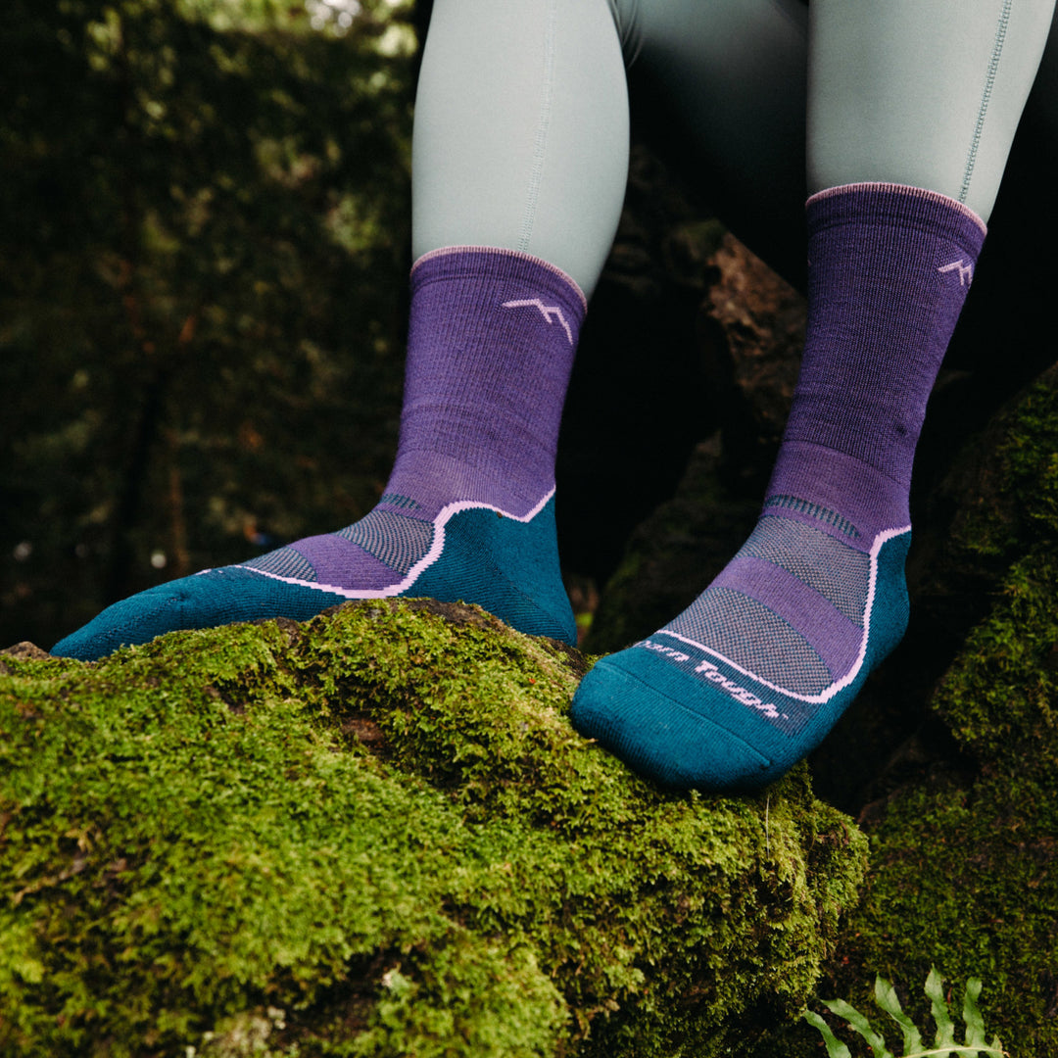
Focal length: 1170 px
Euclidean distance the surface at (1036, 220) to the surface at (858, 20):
171 mm.
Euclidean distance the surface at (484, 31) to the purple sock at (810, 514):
280 mm.
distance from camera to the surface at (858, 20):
510 mm.
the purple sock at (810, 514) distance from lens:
546 mm.
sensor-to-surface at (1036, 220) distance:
613 mm.
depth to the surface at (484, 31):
567 mm.
